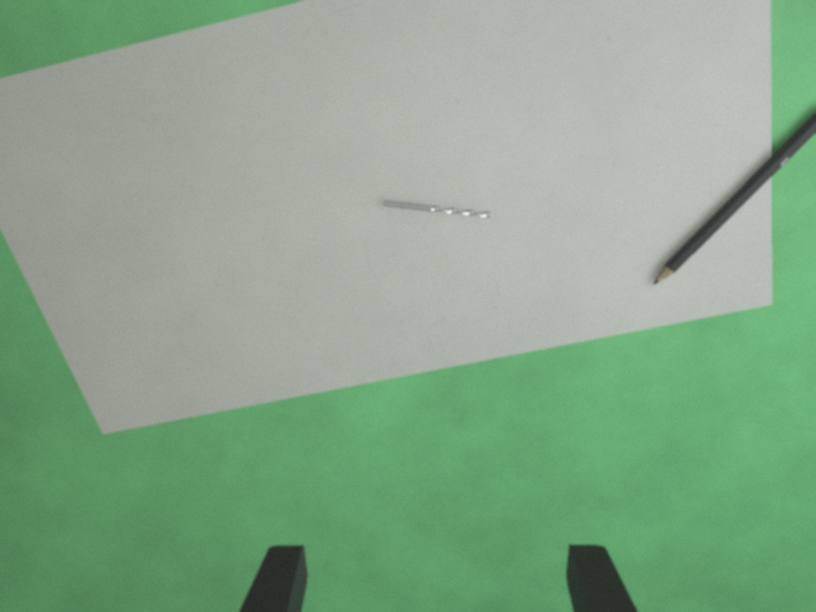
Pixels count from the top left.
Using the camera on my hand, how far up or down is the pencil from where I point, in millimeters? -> 4 mm up
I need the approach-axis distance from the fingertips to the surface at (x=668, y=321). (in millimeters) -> Approximately 244 mm
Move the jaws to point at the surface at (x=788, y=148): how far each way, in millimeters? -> 174 mm right / 29 mm up
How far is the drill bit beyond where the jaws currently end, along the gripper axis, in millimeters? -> Approximately 239 mm
